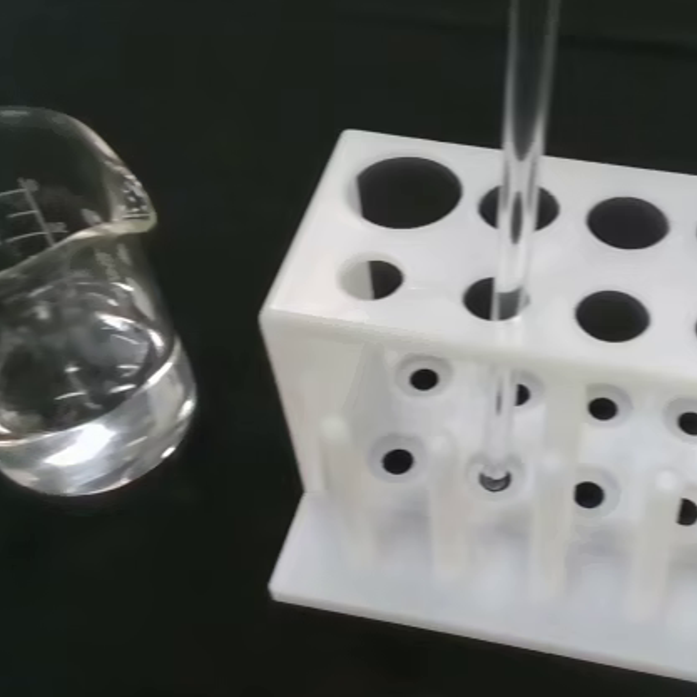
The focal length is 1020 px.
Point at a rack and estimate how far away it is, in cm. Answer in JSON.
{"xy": [662, 432], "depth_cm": 32.0}
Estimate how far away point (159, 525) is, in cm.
30.5
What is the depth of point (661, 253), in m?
0.254
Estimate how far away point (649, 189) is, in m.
0.271
